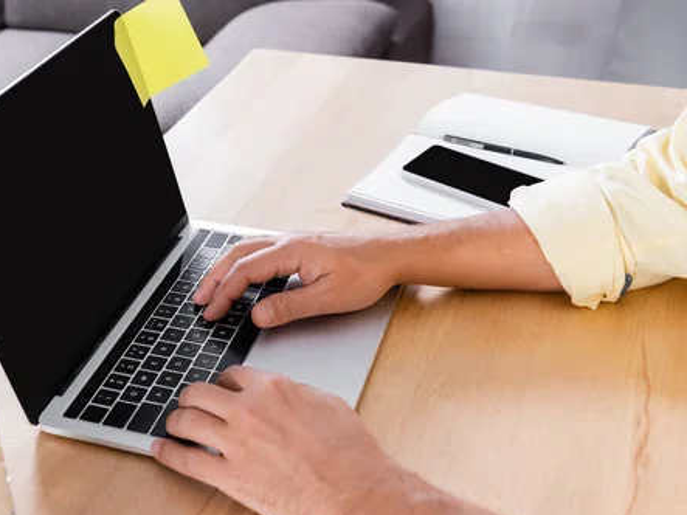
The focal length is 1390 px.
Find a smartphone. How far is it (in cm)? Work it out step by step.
Position in the image: (466, 177)
Opposite edges: (405, 165), (540, 182)
Span in the image = √((540 - 405)² + (182 - 165)²) = 136 px
True span ≈ 10.9 cm
Depth = focal length · true span / span in the image = 1390 · 10.9 / 136 = 111.4 cm
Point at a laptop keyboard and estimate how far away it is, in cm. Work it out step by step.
Position in the image: (171, 346)
Opposite edges: (101, 424), (241, 238)
Span in the image = √((241 - 101)² + (424 - 238)²) = 233 px
True span ≈ 15.9 cm
Depth = focal length · true span / span in the image = 1390 · 15.9 / 233 = 94.9 cm
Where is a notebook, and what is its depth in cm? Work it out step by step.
Position in the image: (498, 131)
Opposite edges: (349, 190), (650, 127)
Span in the image = √((650 - 349)² + (190 - 127)²) = 308 px
True span ≈ 25.6 cm
Depth = focal length · true span / span in the image = 1390 · 25.6 / 308 = 115.5 cm
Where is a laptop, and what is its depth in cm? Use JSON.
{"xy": [104, 258], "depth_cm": 97.4}
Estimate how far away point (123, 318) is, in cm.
98.4
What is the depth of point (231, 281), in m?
0.98
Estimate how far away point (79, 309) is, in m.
0.94
